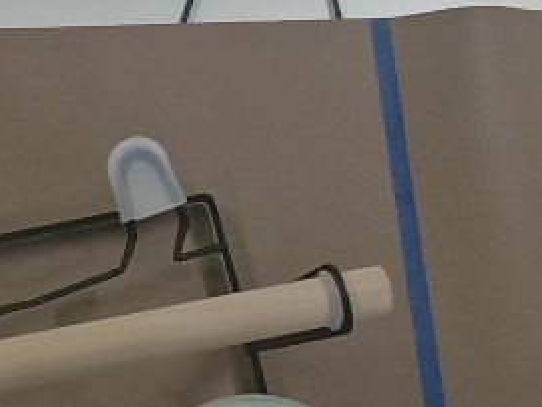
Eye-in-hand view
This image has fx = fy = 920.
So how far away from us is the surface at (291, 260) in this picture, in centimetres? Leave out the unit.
44.6
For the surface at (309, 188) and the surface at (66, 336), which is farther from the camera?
surface at (309, 188)
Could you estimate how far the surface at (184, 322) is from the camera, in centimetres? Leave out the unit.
25.2
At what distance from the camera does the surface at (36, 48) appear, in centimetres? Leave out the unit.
43.8
